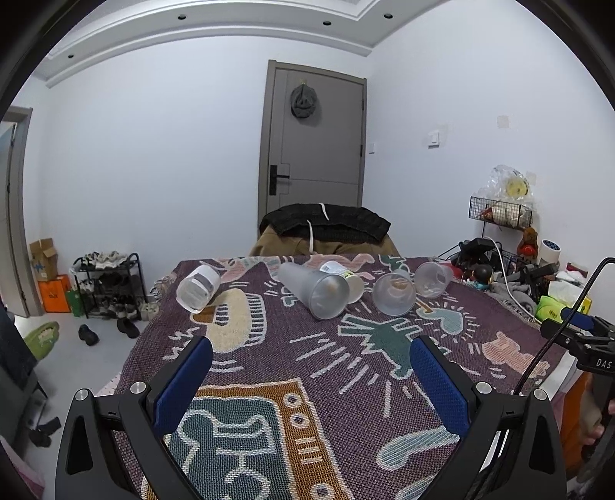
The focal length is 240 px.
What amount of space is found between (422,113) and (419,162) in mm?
327

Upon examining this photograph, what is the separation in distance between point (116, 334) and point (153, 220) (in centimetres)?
91.7

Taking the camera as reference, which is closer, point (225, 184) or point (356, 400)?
point (356, 400)

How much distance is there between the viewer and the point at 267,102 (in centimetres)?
147.0

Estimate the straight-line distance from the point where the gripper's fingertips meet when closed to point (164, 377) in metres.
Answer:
0.082

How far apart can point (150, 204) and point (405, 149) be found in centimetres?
187.7

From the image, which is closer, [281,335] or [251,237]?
[281,335]

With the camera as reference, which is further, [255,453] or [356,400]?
[356,400]

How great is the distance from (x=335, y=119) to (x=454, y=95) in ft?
3.430

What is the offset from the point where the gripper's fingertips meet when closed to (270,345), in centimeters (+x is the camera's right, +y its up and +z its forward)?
(-5.8, -8.2, 20.6)

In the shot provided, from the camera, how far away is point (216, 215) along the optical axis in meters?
1.661

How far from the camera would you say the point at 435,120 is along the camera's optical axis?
40.50 inches

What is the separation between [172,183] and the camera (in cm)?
147.3

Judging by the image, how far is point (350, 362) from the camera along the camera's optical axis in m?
0.308

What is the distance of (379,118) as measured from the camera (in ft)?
5.081

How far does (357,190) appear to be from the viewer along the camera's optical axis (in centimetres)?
193.6

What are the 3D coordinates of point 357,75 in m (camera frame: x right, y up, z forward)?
(0.421, 1.693, 1.558)

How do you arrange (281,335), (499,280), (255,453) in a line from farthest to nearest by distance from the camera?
(499,280) → (281,335) → (255,453)

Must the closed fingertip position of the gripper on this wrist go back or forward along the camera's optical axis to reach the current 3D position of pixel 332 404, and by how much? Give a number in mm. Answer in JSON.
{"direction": "forward", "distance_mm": 104}

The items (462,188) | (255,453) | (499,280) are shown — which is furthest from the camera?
(462,188)

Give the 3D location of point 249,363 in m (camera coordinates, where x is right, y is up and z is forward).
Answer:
(-0.081, -0.130, 0.296)

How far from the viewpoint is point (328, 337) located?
1.207 feet

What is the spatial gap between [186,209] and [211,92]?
0.941m

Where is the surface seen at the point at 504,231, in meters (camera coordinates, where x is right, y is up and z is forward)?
(0.834, 0.152, 0.754)

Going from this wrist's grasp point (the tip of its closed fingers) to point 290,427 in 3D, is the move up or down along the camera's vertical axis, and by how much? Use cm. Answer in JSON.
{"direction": "down", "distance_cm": 12.9}

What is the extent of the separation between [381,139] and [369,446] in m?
1.880

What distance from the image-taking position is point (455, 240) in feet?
3.468
